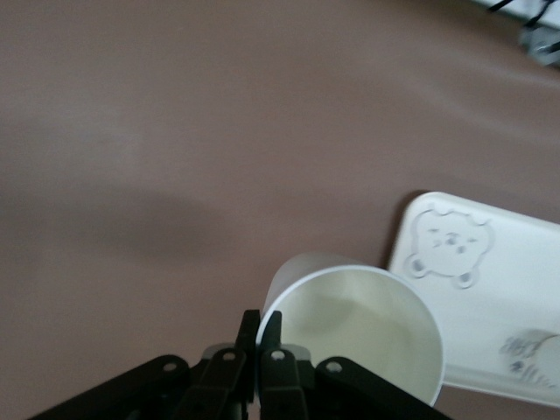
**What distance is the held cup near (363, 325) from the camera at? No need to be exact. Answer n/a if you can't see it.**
21 centimeters

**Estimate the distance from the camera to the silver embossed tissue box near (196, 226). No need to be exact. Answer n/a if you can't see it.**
n/a

